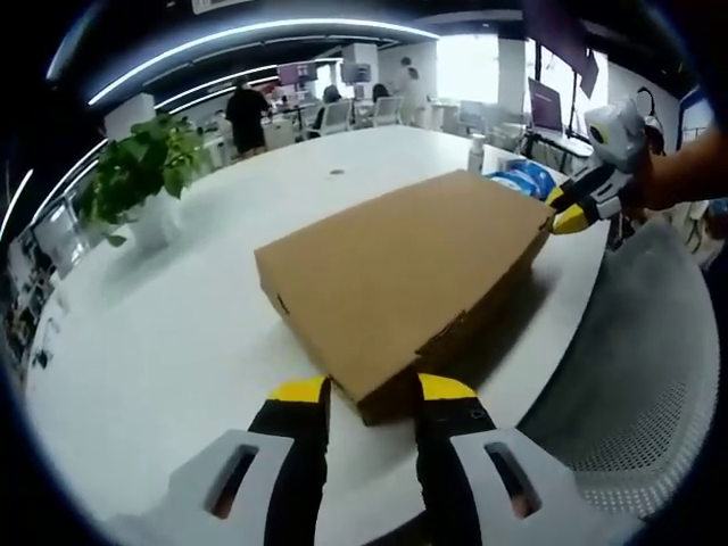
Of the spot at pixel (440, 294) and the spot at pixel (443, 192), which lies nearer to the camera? The spot at pixel (440, 294) is closer to the camera.
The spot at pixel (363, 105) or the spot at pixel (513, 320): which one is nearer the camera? That would be the spot at pixel (513, 320).
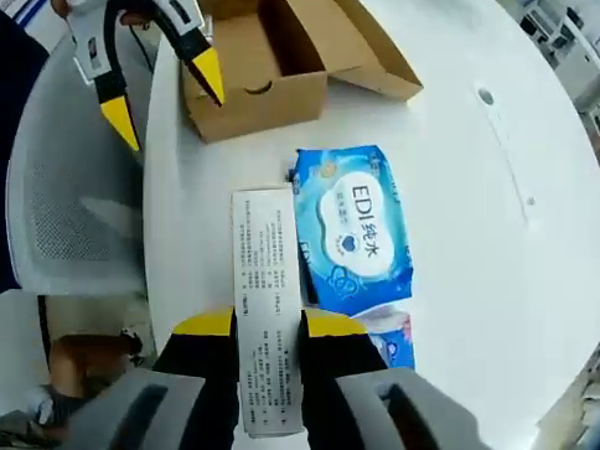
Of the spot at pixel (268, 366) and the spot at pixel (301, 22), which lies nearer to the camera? The spot at pixel (268, 366) is closer to the camera.
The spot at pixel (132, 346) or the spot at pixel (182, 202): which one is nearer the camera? That would be the spot at pixel (182, 202).
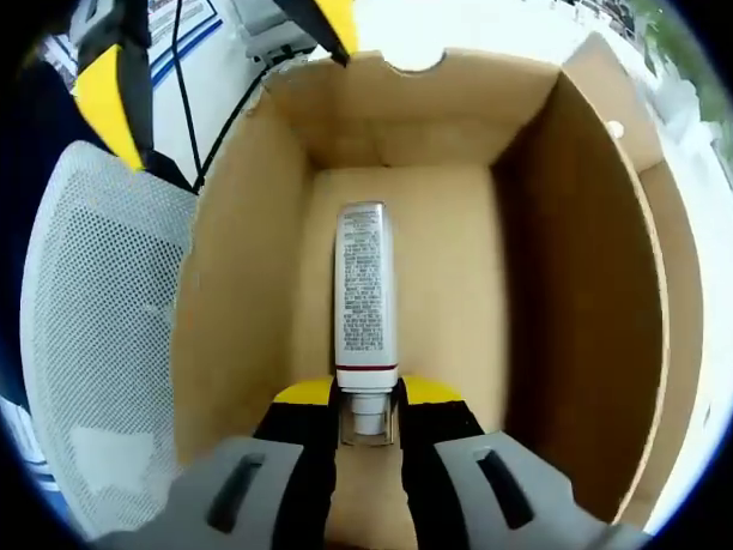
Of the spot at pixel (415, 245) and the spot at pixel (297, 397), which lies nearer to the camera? The spot at pixel (297, 397) is closer to the camera.
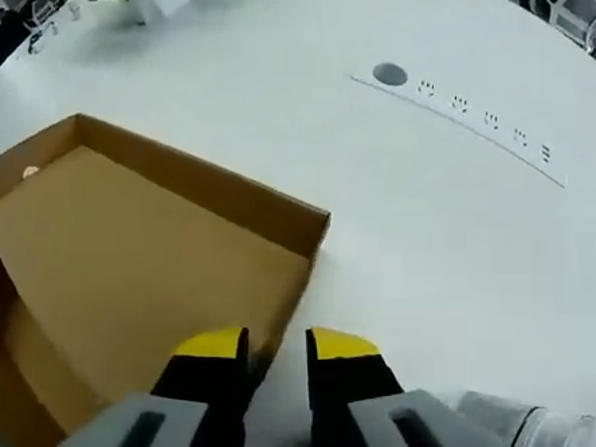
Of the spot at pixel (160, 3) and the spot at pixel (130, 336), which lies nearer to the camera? The spot at pixel (130, 336) is closer to the camera.
